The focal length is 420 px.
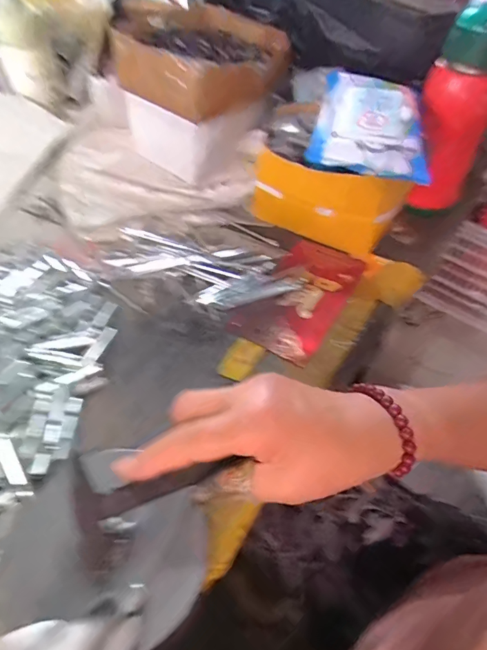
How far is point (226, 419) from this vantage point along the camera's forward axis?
0.24 m

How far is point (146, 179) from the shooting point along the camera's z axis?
1.834 ft

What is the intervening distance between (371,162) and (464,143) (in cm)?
17.8

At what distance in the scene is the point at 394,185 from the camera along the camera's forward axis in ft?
1.31

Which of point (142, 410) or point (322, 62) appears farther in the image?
point (322, 62)

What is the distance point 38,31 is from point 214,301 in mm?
474

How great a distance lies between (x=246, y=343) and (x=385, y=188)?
20.1cm

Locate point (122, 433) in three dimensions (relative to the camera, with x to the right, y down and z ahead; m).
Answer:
(-0.096, 0.087, 0.331)

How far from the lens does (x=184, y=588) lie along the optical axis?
265 millimetres

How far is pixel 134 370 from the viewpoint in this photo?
1.212ft

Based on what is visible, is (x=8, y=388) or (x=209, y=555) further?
(x=8, y=388)

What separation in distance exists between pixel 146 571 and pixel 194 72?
44.5 centimetres

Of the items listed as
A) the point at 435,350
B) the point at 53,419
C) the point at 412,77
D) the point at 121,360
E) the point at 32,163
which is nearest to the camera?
the point at 53,419

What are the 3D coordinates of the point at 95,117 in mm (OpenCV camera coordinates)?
(-231, -323, 648)

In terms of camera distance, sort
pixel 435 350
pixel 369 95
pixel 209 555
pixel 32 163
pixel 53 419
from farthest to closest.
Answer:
pixel 435 350
pixel 32 163
pixel 369 95
pixel 53 419
pixel 209 555

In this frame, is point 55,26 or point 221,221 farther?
point 55,26

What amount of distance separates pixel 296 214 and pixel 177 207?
152 millimetres

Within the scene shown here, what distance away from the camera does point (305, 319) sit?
41.6 cm

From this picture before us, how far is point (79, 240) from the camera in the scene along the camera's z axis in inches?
18.47

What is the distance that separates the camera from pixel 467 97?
0.43m

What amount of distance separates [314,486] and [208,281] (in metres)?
0.25

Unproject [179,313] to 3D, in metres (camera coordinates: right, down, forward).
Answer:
(-0.064, -0.011, 0.414)

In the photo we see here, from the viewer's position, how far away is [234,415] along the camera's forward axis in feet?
0.78
